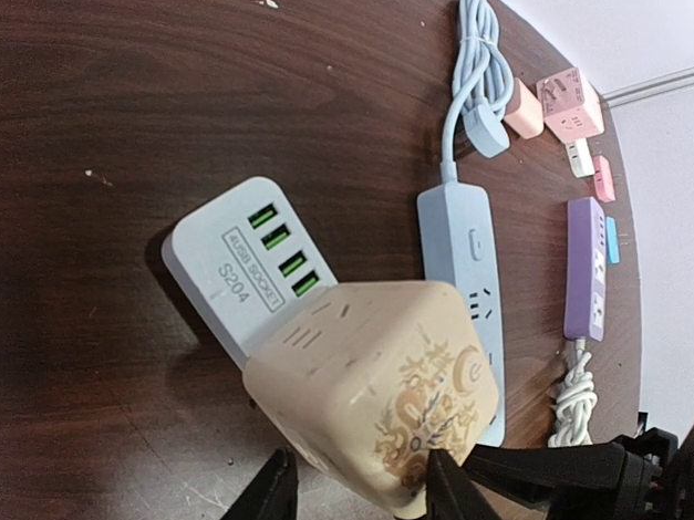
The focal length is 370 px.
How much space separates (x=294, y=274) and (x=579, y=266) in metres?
0.331

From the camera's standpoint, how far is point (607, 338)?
16.80 inches

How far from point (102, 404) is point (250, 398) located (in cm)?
6.6

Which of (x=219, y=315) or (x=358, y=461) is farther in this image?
(x=219, y=315)

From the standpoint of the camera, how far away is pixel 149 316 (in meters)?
0.137

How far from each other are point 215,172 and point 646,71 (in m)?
0.814

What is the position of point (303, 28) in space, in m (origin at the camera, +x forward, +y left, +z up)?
(0.194, 0.027, 0.140)

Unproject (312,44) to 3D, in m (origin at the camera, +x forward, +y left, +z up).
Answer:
(0.196, 0.021, 0.128)

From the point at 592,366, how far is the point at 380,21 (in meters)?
0.449

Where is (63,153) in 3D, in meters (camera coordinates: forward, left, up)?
(0.120, 0.118, 0.045)

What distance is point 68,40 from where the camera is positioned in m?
0.120

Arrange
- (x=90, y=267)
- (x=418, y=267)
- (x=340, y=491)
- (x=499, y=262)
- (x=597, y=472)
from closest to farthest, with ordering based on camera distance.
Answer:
(x=597, y=472)
(x=90, y=267)
(x=340, y=491)
(x=418, y=267)
(x=499, y=262)

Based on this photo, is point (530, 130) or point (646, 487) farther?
point (530, 130)

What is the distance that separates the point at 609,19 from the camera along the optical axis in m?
0.391

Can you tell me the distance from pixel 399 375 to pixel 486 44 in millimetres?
301

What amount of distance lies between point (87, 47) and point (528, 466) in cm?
26.0

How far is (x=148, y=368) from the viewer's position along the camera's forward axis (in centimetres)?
13.3

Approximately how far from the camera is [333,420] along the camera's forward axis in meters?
0.077

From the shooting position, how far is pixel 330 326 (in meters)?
0.108

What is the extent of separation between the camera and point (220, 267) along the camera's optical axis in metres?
0.126

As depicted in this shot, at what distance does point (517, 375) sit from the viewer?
27.7 centimetres

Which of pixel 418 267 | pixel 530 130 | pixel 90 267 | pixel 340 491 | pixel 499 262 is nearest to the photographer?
pixel 90 267
